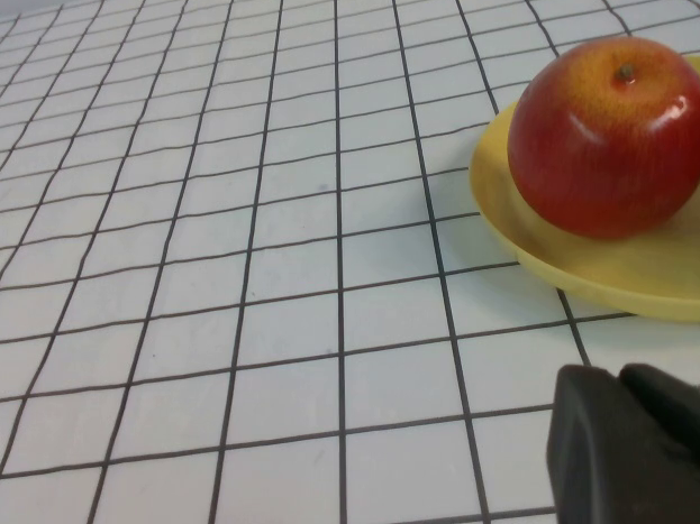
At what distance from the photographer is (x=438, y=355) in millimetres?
282

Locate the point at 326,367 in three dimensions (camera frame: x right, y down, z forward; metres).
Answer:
(-0.010, 0.045, 0.289)

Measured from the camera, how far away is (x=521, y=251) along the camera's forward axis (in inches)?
11.31

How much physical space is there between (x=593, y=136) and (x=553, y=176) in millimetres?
23

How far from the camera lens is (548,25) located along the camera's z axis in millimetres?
480

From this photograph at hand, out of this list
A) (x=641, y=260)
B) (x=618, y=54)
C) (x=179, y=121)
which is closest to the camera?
(x=618, y=54)

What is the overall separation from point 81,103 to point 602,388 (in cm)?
50.8

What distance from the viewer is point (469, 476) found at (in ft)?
0.79

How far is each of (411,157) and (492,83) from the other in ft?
0.29

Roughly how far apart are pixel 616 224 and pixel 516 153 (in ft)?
0.17

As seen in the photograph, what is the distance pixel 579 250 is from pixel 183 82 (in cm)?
33.8

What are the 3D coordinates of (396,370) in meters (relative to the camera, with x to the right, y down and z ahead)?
(0.019, 0.045, 0.281)

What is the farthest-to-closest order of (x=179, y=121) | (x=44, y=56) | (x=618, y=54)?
(x=44, y=56) → (x=179, y=121) → (x=618, y=54)

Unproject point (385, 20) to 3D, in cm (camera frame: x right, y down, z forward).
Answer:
(2.8, -18.7, 53.7)

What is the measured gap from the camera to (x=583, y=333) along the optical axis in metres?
0.28

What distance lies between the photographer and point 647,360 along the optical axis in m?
0.26

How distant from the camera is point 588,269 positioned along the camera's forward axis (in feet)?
0.98

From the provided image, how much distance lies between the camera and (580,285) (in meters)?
0.27

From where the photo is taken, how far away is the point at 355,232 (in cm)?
35.3

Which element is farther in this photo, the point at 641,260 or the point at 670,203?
the point at 641,260

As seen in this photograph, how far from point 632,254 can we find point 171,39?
0.43 meters

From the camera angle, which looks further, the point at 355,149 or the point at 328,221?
the point at 355,149

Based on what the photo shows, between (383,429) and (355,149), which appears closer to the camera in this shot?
(383,429)
